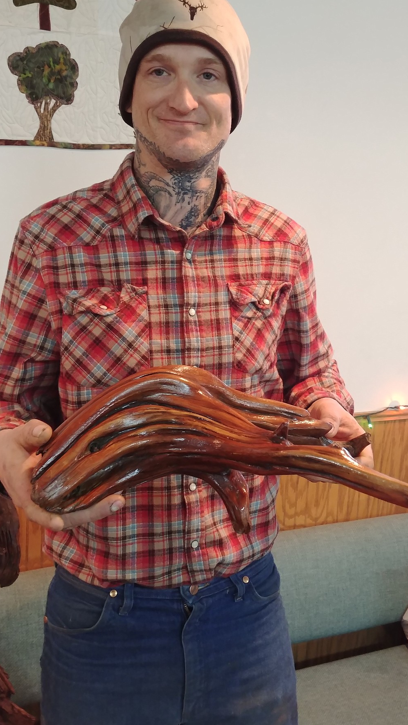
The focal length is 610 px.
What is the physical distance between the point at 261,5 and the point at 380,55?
0.43 metres

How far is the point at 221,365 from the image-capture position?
3.09ft

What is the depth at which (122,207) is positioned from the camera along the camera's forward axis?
94 centimetres

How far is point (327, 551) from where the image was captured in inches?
76.9

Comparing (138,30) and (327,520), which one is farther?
(327,520)

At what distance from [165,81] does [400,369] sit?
1.54m

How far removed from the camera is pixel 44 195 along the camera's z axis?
1.61m

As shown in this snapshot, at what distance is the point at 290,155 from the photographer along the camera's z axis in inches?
73.3

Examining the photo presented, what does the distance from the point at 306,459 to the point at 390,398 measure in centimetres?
152

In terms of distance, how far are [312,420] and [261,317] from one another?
0.80 ft

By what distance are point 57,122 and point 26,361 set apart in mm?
929

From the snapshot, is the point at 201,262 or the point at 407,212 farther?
the point at 407,212

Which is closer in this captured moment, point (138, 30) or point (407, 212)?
point (138, 30)

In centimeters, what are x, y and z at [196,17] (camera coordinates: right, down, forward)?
(-1, -50, 86)

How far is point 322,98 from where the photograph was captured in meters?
1.86

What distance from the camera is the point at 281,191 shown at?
1.87 metres

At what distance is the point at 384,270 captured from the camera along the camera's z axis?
207cm

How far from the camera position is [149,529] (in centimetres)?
92

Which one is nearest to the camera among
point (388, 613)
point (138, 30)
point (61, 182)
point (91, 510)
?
point (91, 510)

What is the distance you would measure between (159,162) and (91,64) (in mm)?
875

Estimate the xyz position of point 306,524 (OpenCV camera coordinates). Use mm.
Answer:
(354, 558, 2107)

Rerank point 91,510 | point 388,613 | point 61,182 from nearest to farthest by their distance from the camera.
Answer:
point 91,510, point 61,182, point 388,613

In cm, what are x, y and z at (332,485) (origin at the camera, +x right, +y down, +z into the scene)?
(44, 42, 207)
